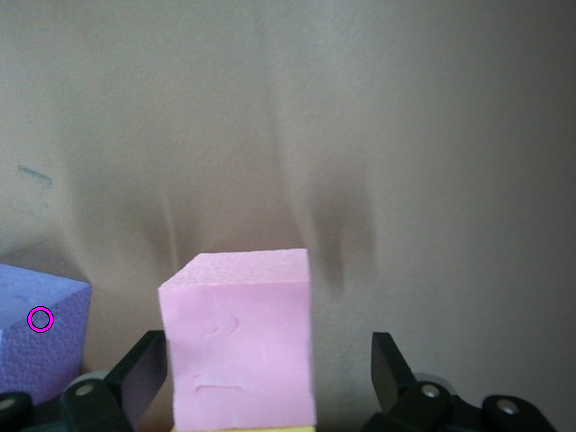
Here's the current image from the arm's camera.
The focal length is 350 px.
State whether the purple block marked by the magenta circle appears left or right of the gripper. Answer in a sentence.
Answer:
The purple block marked by the magenta circle lies to the gripper's left.
